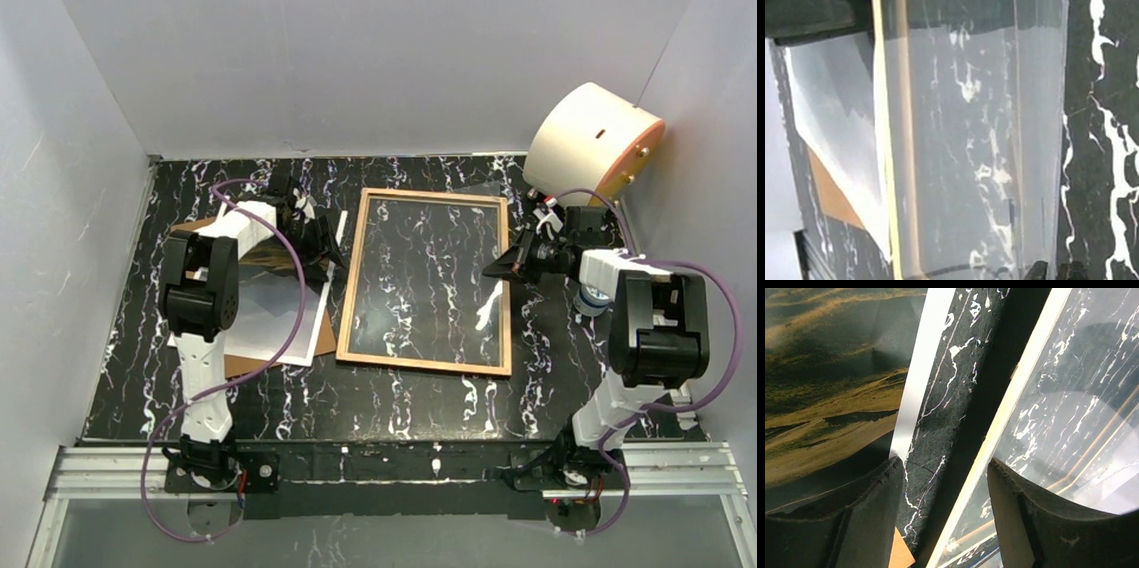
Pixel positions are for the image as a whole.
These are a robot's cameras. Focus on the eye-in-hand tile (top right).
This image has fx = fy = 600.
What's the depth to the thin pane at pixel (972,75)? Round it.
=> 13 inches
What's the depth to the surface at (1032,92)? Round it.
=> 11 inches
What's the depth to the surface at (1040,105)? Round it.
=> 11 inches
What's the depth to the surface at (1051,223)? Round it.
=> 11 inches
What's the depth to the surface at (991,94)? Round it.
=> 12 inches
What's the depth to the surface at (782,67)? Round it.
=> 32 inches
